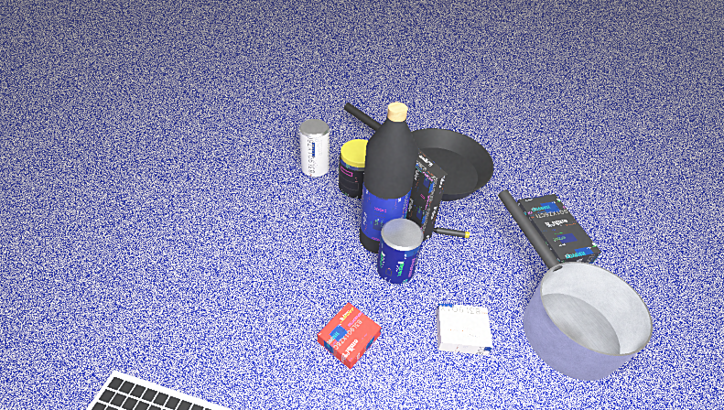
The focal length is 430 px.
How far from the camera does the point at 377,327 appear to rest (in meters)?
0.710

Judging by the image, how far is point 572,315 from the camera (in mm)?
775

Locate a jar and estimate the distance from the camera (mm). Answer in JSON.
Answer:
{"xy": [351, 167], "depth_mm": 892}

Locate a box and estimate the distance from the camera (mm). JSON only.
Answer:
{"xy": [559, 229], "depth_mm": 875}

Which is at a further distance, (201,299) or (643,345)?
(201,299)

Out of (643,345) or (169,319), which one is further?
(169,319)

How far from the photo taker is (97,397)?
24.45 inches

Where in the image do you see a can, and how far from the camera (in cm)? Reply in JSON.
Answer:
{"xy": [315, 147], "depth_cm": 93.3}

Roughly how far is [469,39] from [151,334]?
4.566 ft

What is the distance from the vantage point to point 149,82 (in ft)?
4.078

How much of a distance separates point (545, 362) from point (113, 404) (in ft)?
2.194

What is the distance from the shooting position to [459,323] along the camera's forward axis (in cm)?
72.1

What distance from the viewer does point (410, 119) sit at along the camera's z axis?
1.186m

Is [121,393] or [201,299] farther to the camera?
[201,299]

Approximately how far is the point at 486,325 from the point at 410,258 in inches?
6.58

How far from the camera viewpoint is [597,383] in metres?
0.695

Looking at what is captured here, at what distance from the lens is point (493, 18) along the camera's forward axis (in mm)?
1707

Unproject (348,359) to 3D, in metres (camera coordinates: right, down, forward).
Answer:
(-0.021, 0.241, 0.669)

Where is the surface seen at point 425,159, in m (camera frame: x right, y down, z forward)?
(0.116, -0.083, 0.788)

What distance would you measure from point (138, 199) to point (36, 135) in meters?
0.382
